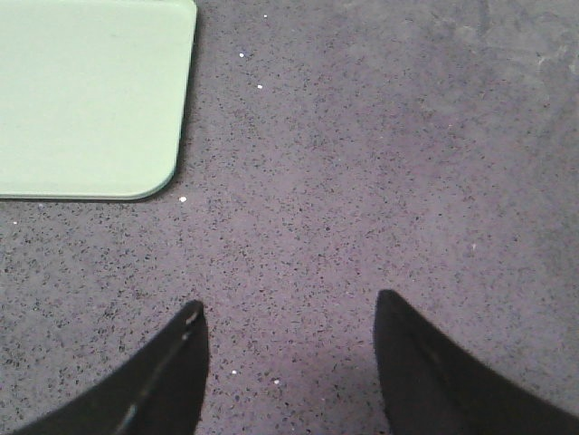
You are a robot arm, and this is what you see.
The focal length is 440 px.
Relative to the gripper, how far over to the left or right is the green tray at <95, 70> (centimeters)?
left: 18.7 cm
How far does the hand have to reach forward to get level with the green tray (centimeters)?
34.5 cm
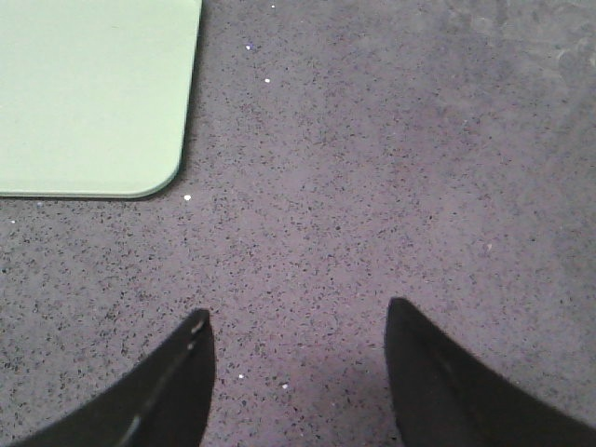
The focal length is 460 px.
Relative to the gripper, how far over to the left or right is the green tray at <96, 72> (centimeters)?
left: 18.4 cm
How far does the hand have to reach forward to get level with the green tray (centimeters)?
33.3 cm
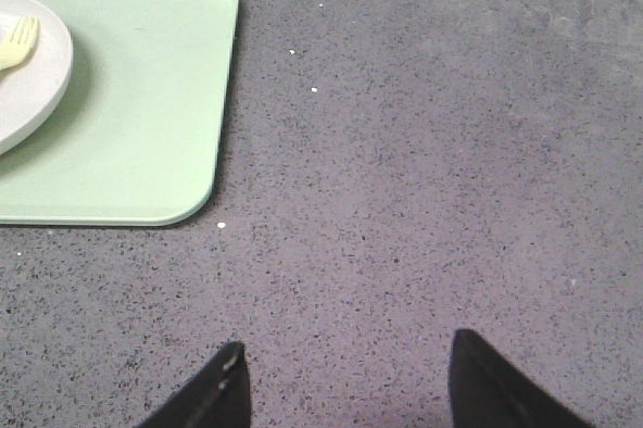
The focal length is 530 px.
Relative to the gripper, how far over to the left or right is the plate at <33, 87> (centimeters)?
left: 24.2 cm
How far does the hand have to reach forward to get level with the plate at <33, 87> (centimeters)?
32.2 cm
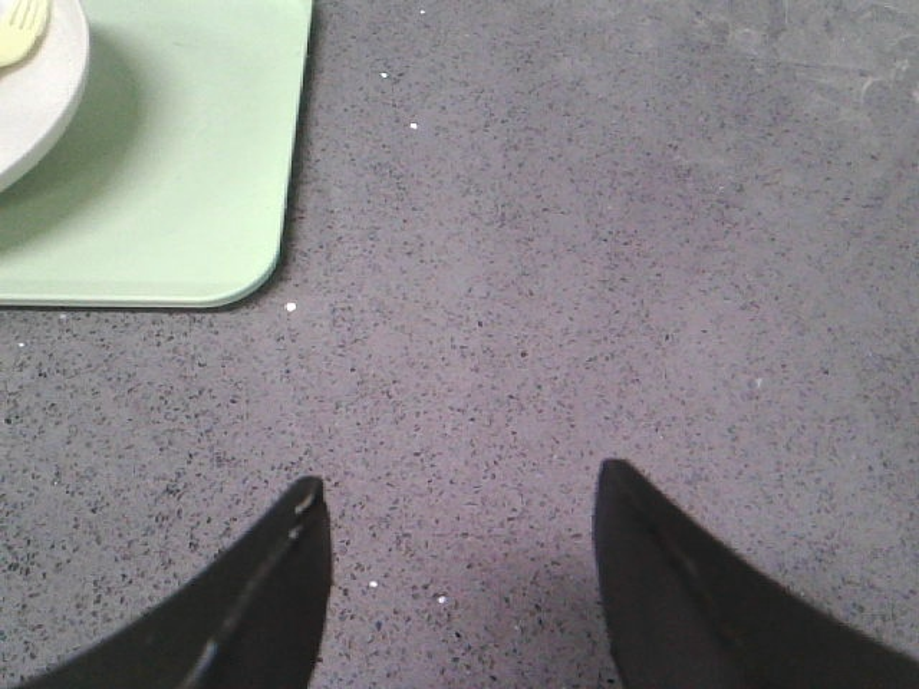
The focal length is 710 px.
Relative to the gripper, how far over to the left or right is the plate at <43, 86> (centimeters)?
left: 22.3 cm
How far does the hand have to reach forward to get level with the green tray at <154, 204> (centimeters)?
27.7 cm
